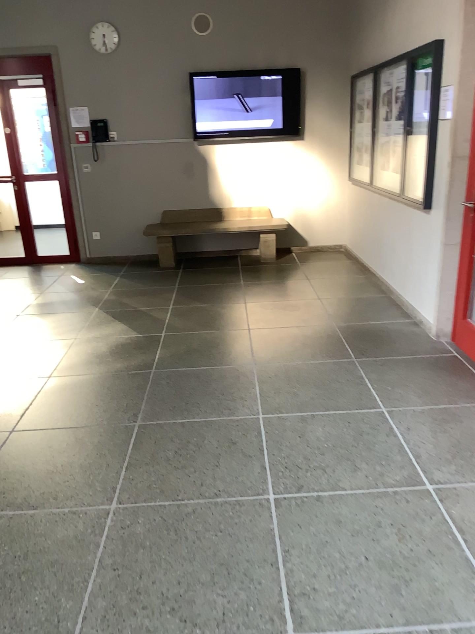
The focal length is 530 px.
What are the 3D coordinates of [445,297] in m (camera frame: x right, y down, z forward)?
(1.43, -0.12, 3.63)

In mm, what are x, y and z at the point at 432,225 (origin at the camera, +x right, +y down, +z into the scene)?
(1397, -644, 3783)

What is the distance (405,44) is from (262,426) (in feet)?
10.7

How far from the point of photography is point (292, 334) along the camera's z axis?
406 centimetres

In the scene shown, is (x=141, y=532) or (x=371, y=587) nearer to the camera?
(x=371, y=587)

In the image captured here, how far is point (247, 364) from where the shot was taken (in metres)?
3.59

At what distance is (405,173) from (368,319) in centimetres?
120

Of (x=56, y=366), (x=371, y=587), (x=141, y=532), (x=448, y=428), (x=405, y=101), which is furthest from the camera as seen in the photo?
(x=405, y=101)

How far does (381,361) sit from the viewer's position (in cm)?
353

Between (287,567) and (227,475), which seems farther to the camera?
(227,475)

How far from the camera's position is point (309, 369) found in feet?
11.4

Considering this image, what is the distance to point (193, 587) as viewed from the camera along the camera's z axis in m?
1.85

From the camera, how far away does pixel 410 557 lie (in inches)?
76.0

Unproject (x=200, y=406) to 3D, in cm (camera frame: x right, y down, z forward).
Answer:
(-22, 53, 306)

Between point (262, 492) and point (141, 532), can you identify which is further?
point (262, 492)

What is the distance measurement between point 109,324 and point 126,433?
1.78 m

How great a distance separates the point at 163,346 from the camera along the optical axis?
13.0ft

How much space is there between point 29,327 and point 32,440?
74.7 inches

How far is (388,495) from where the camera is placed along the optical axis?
2254 mm

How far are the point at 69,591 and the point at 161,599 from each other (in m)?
0.33

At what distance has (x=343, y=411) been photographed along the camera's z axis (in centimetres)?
294

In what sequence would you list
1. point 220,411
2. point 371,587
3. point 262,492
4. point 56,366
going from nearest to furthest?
point 371,587
point 262,492
point 220,411
point 56,366

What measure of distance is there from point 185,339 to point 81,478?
1.73 m
